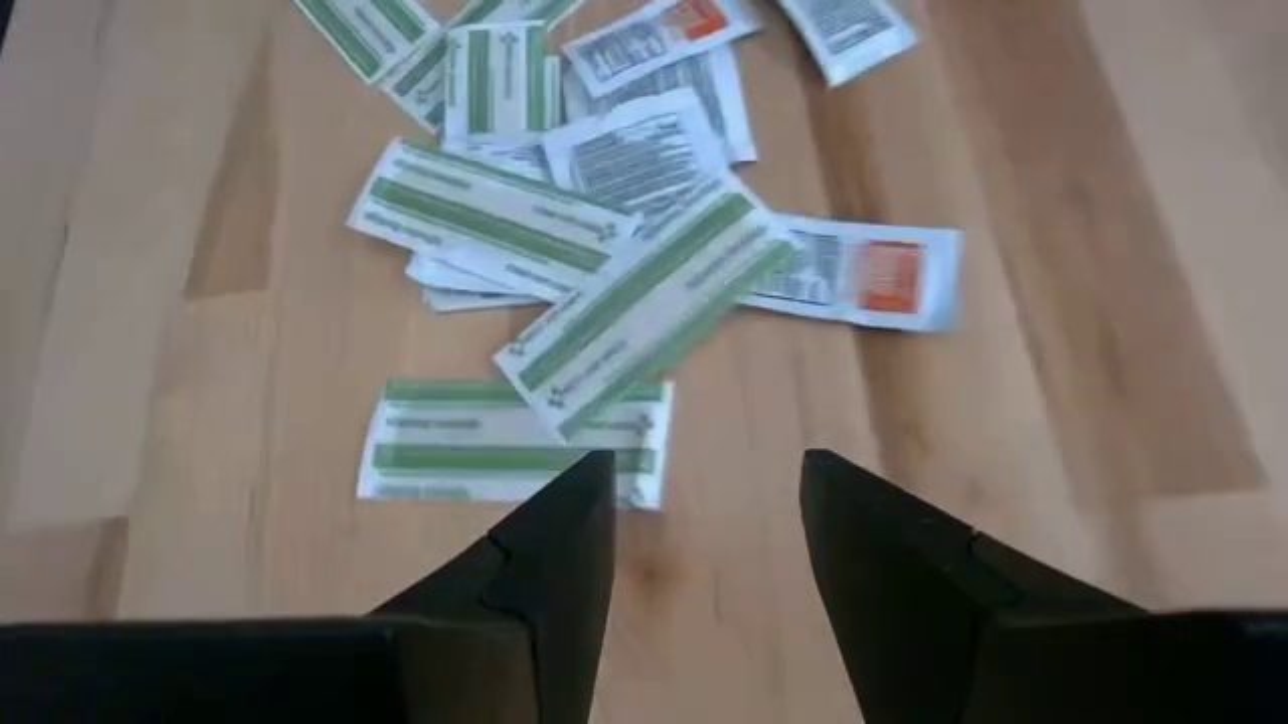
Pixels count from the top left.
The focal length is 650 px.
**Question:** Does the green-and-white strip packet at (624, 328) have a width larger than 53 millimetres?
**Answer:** no

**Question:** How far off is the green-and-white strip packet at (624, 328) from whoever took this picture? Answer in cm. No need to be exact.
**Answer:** 19

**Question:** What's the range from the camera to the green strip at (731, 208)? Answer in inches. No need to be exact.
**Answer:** 8

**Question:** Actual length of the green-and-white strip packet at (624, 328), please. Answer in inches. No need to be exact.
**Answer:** 3

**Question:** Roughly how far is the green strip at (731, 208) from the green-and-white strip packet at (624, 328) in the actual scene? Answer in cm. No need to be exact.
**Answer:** 5

